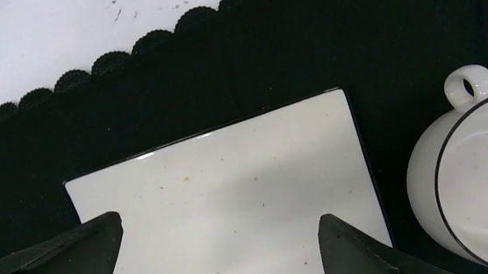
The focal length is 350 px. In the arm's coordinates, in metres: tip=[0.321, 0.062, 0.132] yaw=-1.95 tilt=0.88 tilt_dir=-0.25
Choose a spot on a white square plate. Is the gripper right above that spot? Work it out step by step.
White square plate: pixel (233, 242)
Going straight down, the gripper lands at: (246, 204)
Gap right in the image ~ -0.010 m
Gap up in the image ~ -0.028 m
Image right, in the arm's axes = (cos(yaw), sin(yaw)) = (cos(-1.95), sin(-1.95)) = (-0.370, -0.929)
Image up, in the arm's axes = (-sin(yaw), cos(yaw)) = (0.929, -0.370)
Move = gap right * image right + gap up * image up = -0.010 * (-0.370, -0.929) + (-0.028) * (0.929, -0.370) = (-0.022, 0.020) m
New position = tip + move = (0.321, 0.062) + (-0.022, 0.020) = (0.299, 0.082) m
Distance to move = sqrt((-0.022)**2 + 0.020**2) = 0.030 m
Lined up (within 0.02 m)? 0.030 >= 0.02, so no
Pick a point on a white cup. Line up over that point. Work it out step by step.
White cup: pixel (466, 180)
Going straight down, the gripper lands at: (246, 204)
Gap right in the image ~ 0.150 m
Gap up in the image ~ 0.018 m
Image right, in the arm's axes = (cos(yaw), sin(yaw)) = (cos(-1.95), sin(-1.95)) = (-0.370, -0.929)
Image up, in the arm's axes = (-sin(yaw), cos(yaw)) = (0.929, -0.370)
Move = gap right * image right + gap up * image up = 0.150 * (-0.370, -0.929) + 0.018 * (0.929, -0.370) = (-0.039, -0.146) m
New position = tip + move = (0.321, 0.062) + (-0.039, -0.146) = (0.282, -0.084) m
Distance to move = sqrt((-0.039)**2 + (-0.146)**2) = 0.151 m
Lined up before moving (within 0.02 m)? 0.151 >= 0.02, so no
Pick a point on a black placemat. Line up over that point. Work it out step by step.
Black placemat: pixel (205, 75)
Going straight down, the gripper lands at: (246, 204)
Gap right in the image ~ -0.032 m
Gap up in the image ~ 0.097 m
Image right, in the arm's axes = (cos(yaw), sin(yaw)) = (cos(-1.95), sin(-1.95)) = (-0.370, -0.929)
Image up, in the arm's axes = (-sin(yaw), cos(yaw)) = (0.929, -0.370)
Move = gap right * image right + gap up * image up = -0.032 * (-0.370, -0.929) + 0.097 * (0.929, -0.370) = (0.102, -0.006) m
New position = tip + move = (0.321, 0.062) + (0.102, -0.006) = (0.423, 0.056) m
Distance to move = sqrt(0.102**2 + (-0.006)**2) = 0.102 m
Lined up before moving (within 0.02 m)? 0.102 >= 0.02, so no
